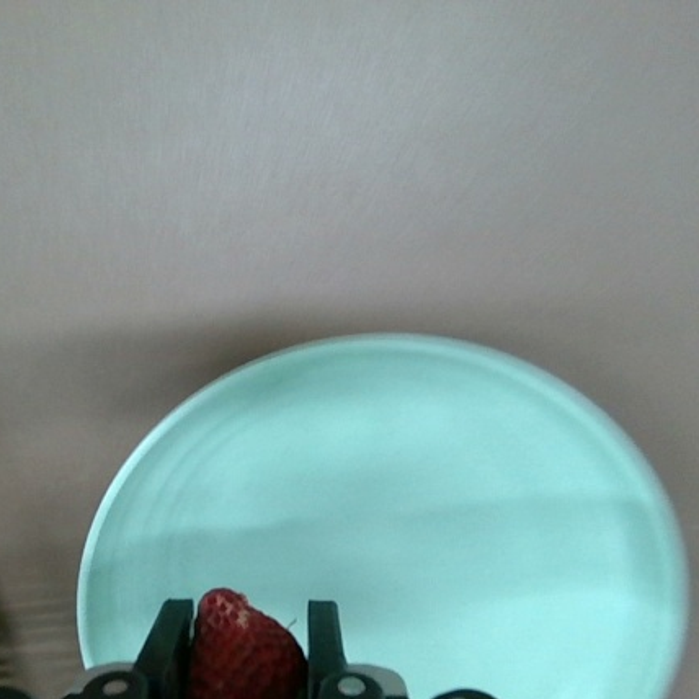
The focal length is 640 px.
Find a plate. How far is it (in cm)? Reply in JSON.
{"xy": [425, 482], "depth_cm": 21.9}
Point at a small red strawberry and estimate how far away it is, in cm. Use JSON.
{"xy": [247, 670], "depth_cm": 14.6}
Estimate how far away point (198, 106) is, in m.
0.194
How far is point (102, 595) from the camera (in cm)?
21.5
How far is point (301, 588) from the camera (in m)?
0.231
